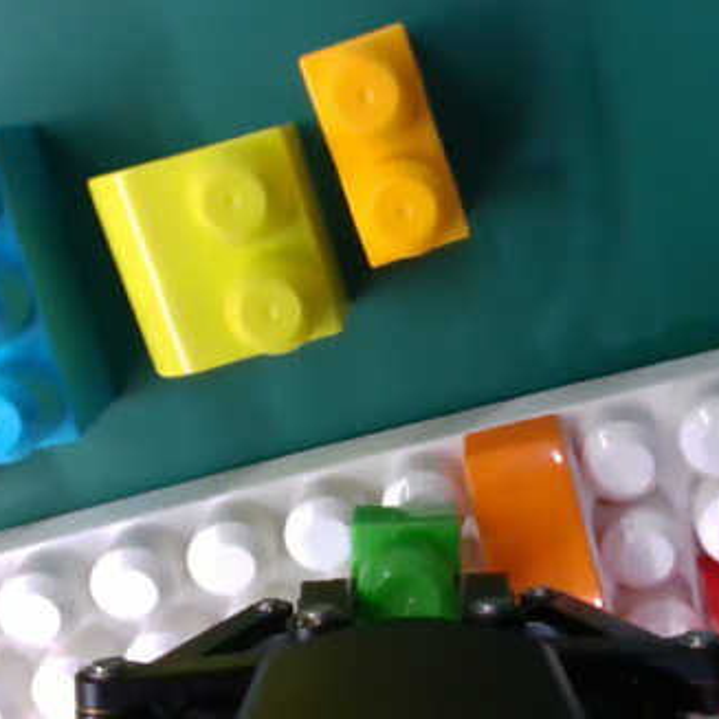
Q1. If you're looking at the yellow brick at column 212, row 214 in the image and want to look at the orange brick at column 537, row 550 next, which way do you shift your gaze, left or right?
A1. right

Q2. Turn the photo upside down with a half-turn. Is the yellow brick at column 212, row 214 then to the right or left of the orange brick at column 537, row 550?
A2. right

